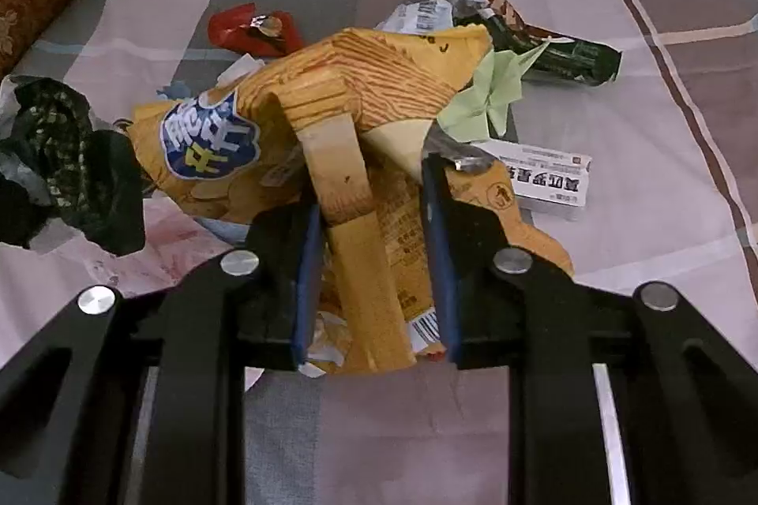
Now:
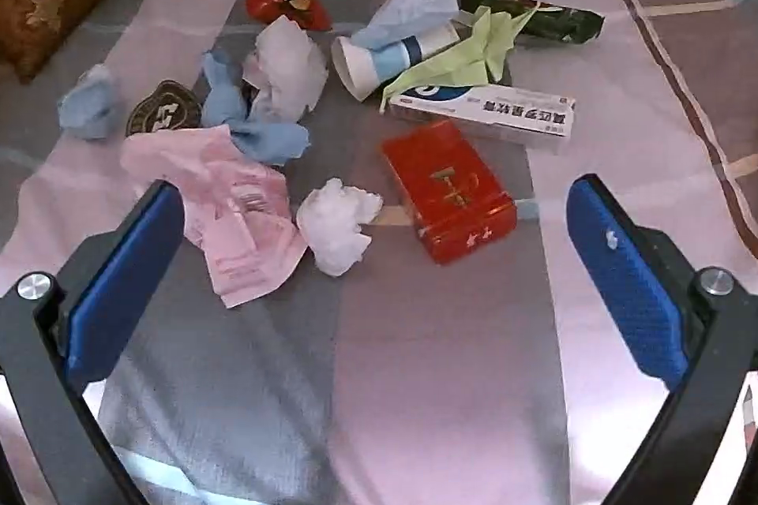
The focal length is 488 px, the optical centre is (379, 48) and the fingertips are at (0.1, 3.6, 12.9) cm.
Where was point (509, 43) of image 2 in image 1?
[515, 89]
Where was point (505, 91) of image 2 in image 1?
[510, 149]
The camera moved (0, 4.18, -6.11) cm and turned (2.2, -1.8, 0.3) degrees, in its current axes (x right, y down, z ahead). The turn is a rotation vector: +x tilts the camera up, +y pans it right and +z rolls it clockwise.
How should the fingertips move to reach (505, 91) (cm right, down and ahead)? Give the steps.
Match in image 1: (510, 149)
Lens distortion: small
Without the rotation = (510, 149) rotated by (-2.2, 1.8, -0.3) degrees = (528, 169)
Shift in y = 169 - 91 = 78 px
Pixels from centre = 169 - 48 = 121 px
Depth = (focal length * move down - pixels from centre * move ahead) / shift = (488 * 4.18 - 121 * (-6.11)) / 78 = (2039.84 - (-739.31)) / 78 = 2779.15 / 78 = 35.6 cm
Right of the camera: about 9.5 cm
Down from the camera: about 3.3 cm
Offset = (right, down, depth) - fingertips = (9.5, 3.3, 35.6) - (0.1, 3.6, 12.9) = (9.4, -0.3, 22.7) cm
Between the fingers? no
